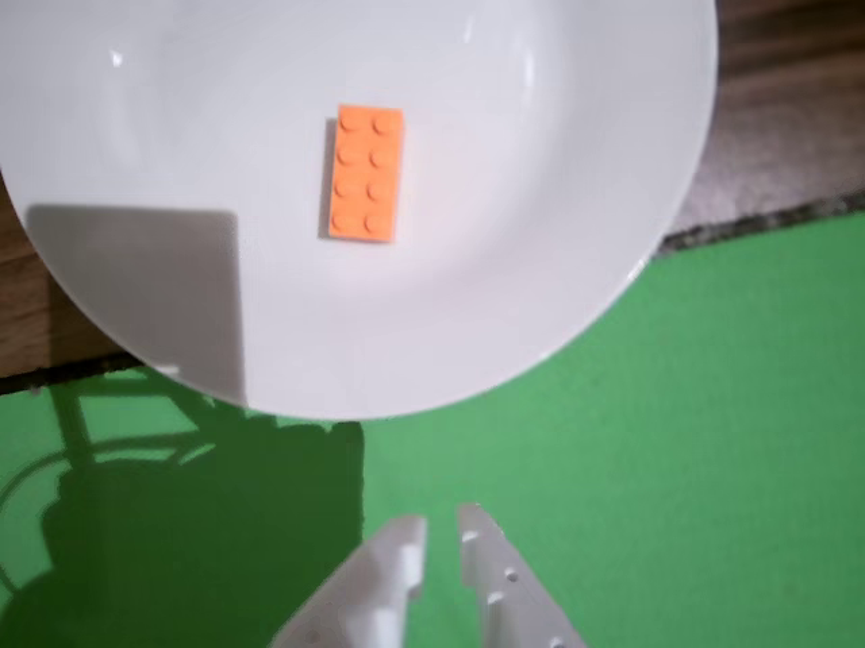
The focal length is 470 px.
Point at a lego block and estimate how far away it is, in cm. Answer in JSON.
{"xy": [368, 149], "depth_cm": 13.2}
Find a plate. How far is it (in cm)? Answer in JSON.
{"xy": [166, 124], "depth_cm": 14.4}
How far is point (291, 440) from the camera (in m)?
0.15
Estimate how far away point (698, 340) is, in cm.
14.4
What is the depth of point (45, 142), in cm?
13.0
